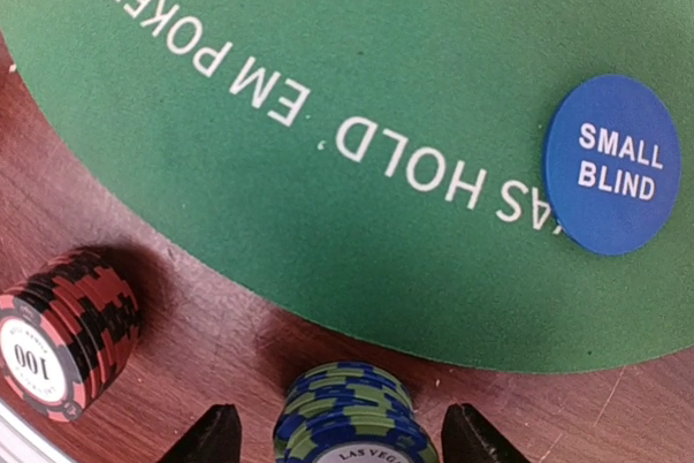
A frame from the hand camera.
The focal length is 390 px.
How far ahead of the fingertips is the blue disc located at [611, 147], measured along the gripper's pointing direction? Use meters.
About 0.021 m
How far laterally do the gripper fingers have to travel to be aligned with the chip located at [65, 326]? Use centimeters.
6.8 cm left
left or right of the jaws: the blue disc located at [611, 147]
Right
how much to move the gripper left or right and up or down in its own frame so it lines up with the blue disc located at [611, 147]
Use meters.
0.070 m right, 0.071 m up
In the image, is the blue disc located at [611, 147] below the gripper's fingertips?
No
